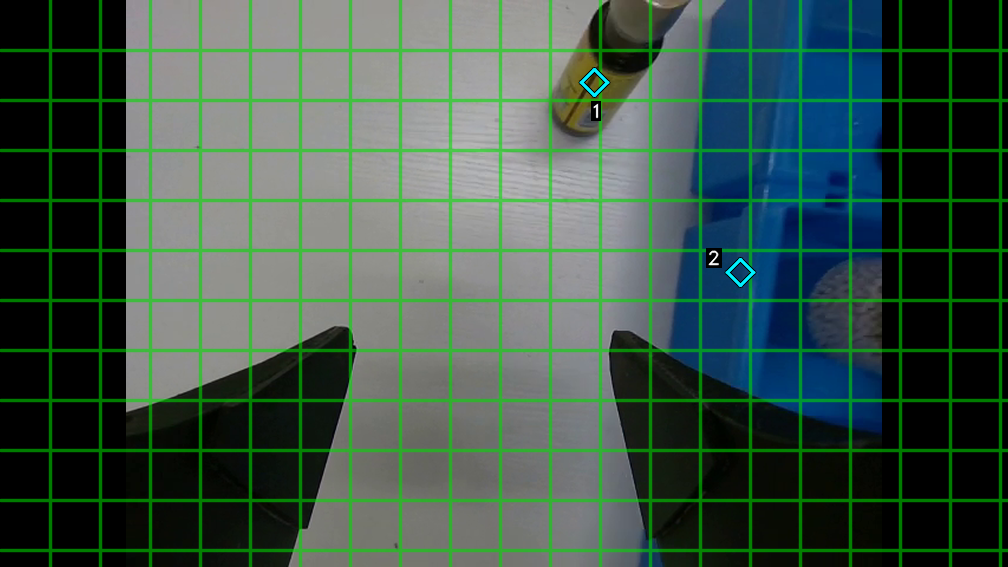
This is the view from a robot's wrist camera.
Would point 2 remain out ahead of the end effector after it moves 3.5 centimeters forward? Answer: Yep
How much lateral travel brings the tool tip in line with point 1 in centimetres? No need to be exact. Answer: 6 centimeters to the right
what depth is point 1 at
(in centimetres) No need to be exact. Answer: Around 24 centimeters
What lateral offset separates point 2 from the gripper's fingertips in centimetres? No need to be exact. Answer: 13 centimeters to the right
